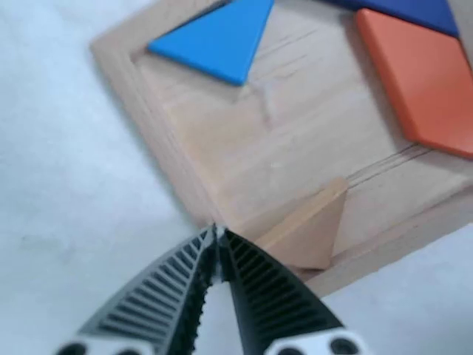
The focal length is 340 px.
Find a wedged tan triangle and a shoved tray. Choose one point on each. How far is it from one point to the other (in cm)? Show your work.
Wedged tan triangle: pixel (307, 225), depth ≈ 12.6 cm
Shoved tray: pixel (148, 112), depth ≈ 11.6 cm
Offset across the image ≈ 7.0 cm
Depth offset = 12.6 − 11.6 = 1.0 cm
Total distance = √(offset across the image² + depth offset²) = √(7.0² + 1.0²) = 7.1 cm
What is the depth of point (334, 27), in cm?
11.3
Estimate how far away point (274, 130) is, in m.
0.121
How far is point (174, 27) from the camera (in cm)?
10.9
